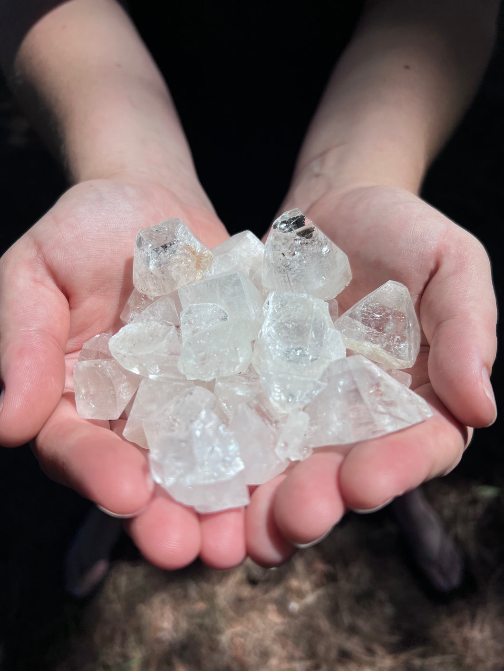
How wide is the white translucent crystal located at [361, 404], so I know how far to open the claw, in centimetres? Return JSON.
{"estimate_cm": 4}

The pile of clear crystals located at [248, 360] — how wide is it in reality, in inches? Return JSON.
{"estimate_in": 5}

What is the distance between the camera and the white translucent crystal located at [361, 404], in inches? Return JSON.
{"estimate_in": 10}

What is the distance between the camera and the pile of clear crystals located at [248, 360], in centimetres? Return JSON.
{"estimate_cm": 27}

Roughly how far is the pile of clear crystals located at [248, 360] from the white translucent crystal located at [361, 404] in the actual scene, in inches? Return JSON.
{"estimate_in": 2}

